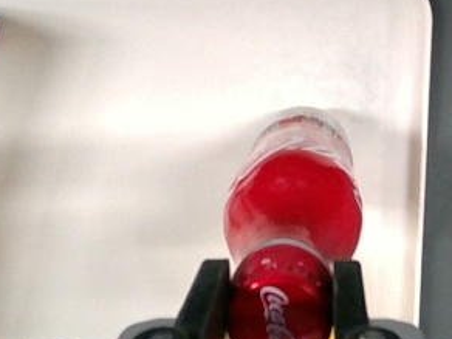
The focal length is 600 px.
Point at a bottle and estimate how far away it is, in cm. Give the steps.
Pixel: (294, 203)
Edge pixels: (226, 239), (358, 239)
Span in pixels = 358 - 226 = 132 px
True span: about 4.2 cm
Distance = focal length * true span / span in pixels = 600 * 4.2 / 132 = 19.1 cm
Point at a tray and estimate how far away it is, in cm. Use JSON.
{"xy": [140, 71], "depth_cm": 35.7}
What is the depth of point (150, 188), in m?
0.36
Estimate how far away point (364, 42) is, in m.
0.34
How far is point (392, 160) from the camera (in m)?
0.34
